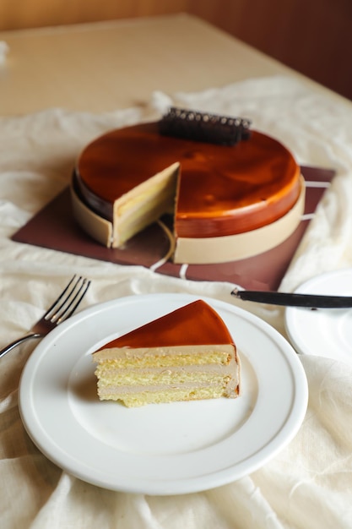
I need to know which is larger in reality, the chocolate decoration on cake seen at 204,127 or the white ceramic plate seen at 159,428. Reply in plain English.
The white ceramic plate is bigger.
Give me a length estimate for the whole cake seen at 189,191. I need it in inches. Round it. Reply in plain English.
Around 9 in long.
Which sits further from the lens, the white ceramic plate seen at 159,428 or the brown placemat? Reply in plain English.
The brown placemat is further away.
